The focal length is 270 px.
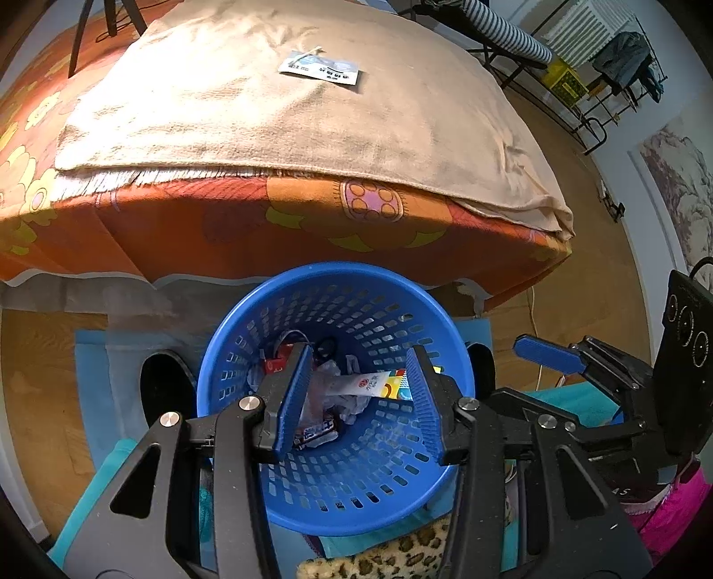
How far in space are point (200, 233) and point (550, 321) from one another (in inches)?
37.42

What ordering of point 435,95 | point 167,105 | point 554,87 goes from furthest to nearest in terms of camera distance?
1. point 554,87
2. point 435,95
3. point 167,105

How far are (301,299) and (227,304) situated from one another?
204mm

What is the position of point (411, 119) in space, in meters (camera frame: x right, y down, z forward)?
(0.057, -0.168, 0.245)

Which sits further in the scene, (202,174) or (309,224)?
(309,224)

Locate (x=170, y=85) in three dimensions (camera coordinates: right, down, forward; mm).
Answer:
(-171, -180, 157)

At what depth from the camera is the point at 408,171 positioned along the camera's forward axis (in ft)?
0.737

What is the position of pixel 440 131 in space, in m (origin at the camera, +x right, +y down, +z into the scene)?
(0.091, -0.163, 0.257)

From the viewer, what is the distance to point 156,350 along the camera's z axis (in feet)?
1.159

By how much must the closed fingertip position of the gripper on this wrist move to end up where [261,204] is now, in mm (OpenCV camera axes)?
(-66, -89, 48)

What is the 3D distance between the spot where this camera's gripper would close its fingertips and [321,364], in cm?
31.1

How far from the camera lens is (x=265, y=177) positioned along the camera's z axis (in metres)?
0.179

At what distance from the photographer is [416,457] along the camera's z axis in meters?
0.254

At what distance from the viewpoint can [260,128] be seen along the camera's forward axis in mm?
180

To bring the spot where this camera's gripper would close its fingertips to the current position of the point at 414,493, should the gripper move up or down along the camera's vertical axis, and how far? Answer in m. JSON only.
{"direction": "down", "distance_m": 0.169}

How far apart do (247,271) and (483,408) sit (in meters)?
0.280

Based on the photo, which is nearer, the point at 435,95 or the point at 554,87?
the point at 435,95

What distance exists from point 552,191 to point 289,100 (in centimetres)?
39.2

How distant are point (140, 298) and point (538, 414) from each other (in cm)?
53.1

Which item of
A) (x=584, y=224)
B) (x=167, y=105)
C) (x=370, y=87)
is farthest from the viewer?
(x=584, y=224)

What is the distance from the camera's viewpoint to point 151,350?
0.350 meters

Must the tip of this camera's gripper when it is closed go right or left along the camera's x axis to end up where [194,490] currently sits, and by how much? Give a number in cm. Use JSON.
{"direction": "left", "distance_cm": 4.7}

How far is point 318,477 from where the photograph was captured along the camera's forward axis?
0.882ft

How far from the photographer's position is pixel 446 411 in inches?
2.99

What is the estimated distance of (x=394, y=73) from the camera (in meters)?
0.269

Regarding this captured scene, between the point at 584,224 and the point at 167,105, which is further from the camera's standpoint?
the point at 584,224

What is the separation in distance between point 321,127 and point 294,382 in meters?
0.196
